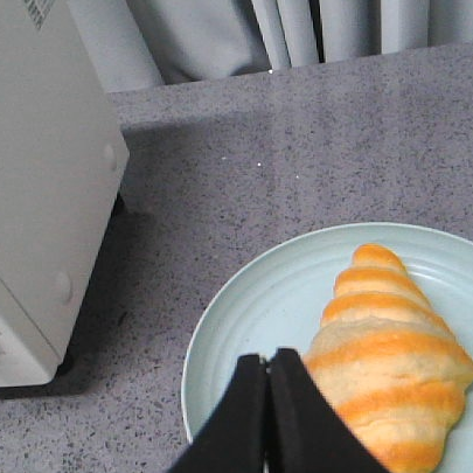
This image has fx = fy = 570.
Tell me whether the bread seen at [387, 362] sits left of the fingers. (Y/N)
N.
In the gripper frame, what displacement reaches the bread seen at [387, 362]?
Right by 5.7 centimeters, down by 8.0 centimeters, forward by 13.5 centimeters.
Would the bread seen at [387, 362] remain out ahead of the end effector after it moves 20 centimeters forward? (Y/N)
N.
